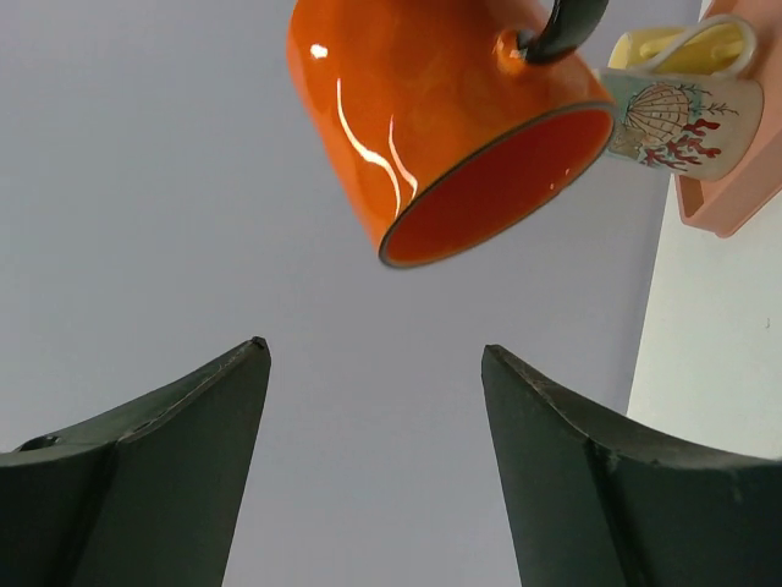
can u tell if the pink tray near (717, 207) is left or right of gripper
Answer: right
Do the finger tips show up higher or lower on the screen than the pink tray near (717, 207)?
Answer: lower
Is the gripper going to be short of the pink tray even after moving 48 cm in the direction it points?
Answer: no
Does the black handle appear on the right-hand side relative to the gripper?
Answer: yes
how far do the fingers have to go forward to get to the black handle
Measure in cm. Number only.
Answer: 2.9
